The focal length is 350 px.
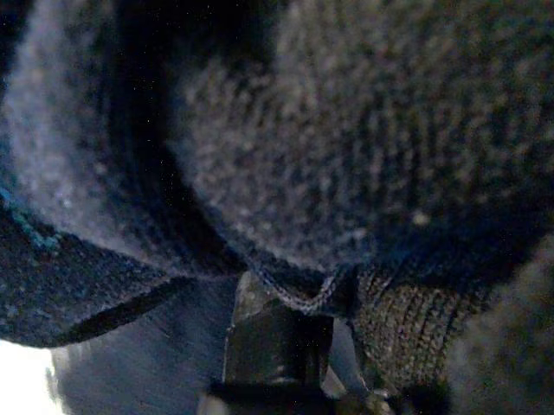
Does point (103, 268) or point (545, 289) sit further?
point (103, 268)

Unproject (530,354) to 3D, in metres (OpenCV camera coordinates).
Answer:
(0.035, 0.021, 0.048)

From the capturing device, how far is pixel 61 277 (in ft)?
0.223

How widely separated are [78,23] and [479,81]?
0.187ft

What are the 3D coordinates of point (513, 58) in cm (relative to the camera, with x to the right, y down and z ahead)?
(3.2, -1.9, 4.6)

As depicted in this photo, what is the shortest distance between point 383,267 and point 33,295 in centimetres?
6.7

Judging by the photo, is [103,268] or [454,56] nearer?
[454,56]

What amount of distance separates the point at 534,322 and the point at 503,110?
2.9 cm

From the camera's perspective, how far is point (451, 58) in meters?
0.048

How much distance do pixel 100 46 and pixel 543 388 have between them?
0.078 metres

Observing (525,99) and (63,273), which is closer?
(525,99)

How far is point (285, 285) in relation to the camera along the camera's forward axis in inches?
2.52

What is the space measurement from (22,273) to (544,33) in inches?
3.61

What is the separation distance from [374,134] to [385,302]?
2.8 centimetres

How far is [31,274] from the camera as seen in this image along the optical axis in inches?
2.58

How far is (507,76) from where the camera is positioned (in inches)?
1.85

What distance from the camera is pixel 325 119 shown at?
0.051m

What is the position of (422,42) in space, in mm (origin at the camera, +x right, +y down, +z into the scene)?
(20, -22, 48)

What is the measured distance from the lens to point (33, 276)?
0.066 metres

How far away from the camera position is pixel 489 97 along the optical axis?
48 mm

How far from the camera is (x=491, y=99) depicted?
0.048 meters
